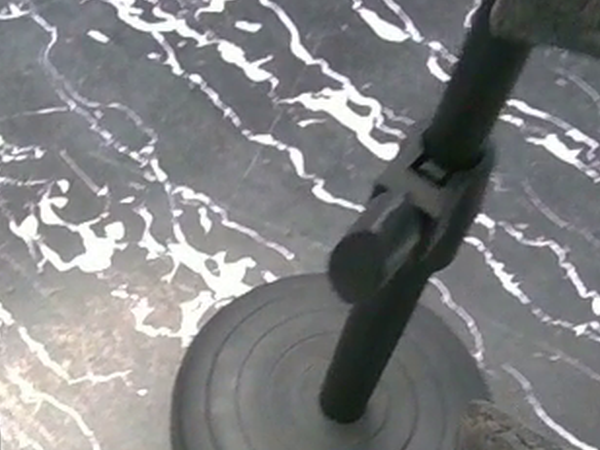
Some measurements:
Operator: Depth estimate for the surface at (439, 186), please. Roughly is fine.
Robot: 7 inches
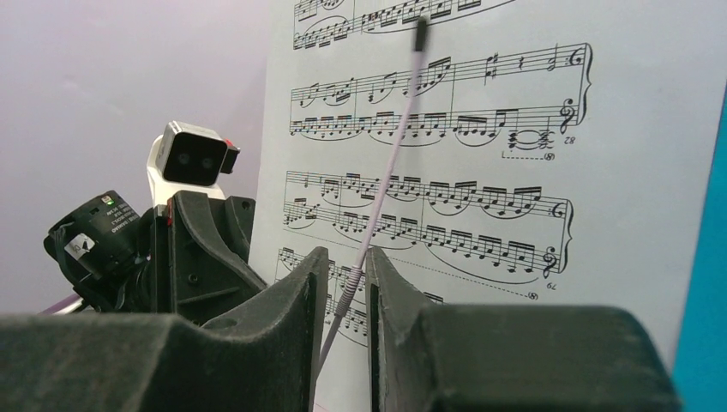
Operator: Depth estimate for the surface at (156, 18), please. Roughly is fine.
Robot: 25 inches
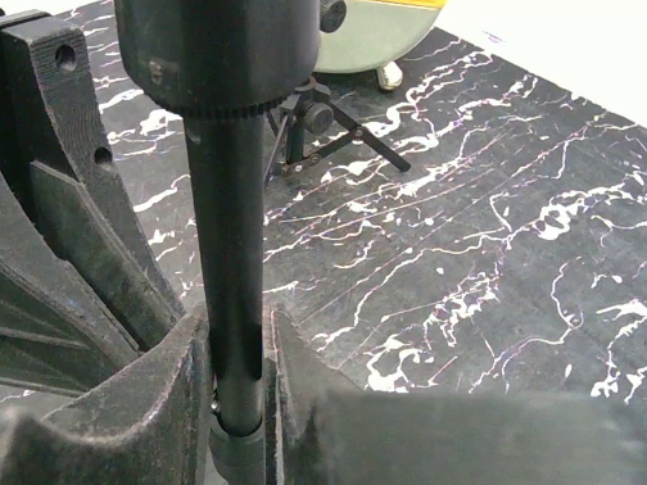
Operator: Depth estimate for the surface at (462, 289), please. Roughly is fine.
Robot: 16 inches
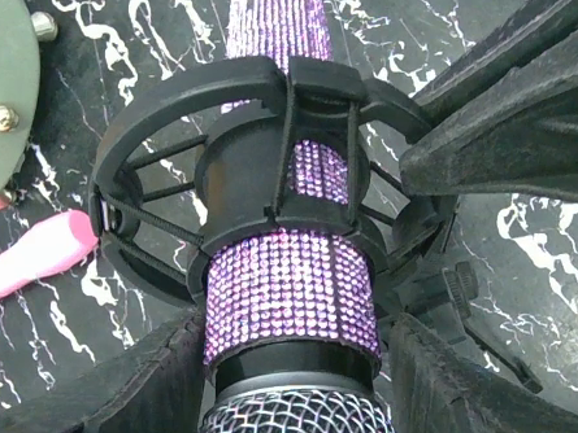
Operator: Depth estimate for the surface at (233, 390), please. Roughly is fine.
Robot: 4 inches
